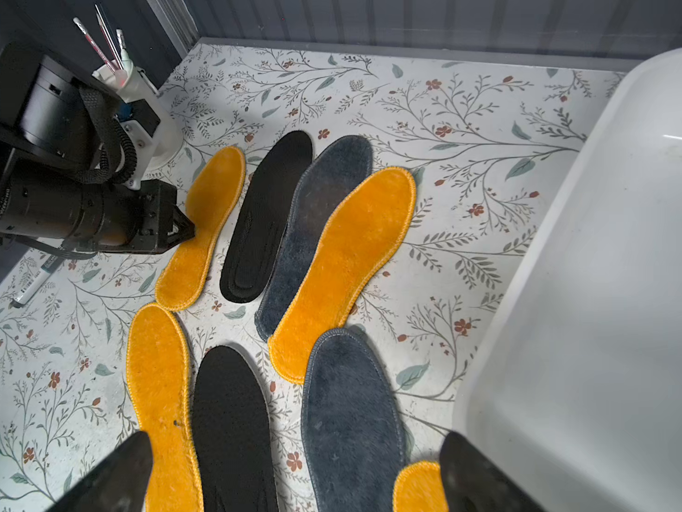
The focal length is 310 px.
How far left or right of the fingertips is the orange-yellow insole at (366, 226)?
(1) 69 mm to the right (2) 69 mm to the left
(1) 69 mm to the right
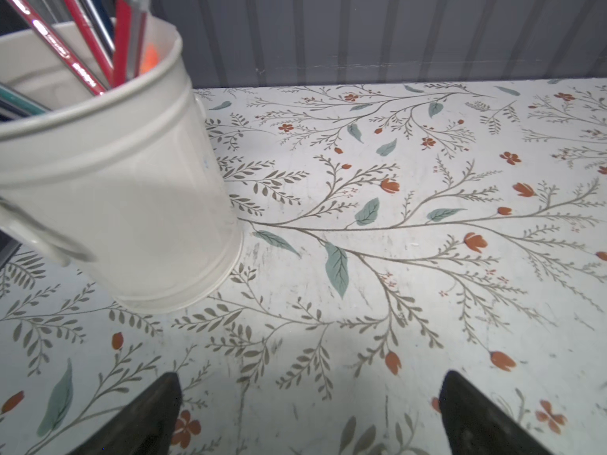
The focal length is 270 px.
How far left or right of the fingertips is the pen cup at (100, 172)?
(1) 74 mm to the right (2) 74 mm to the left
(2) 74 mm to the left
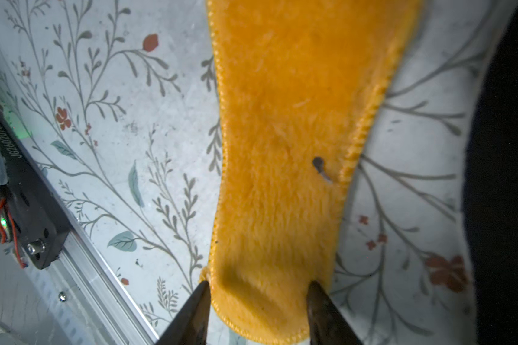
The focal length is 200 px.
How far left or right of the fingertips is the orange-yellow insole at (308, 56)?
17 mm to the right.
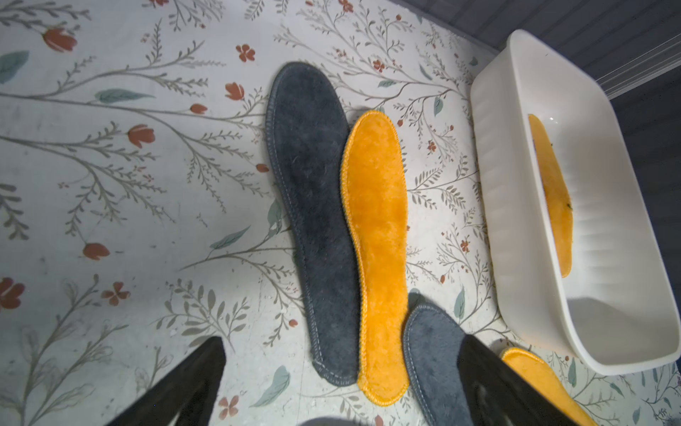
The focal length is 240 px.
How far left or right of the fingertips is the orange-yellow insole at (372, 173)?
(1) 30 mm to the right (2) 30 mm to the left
(1) 30 mm to the right
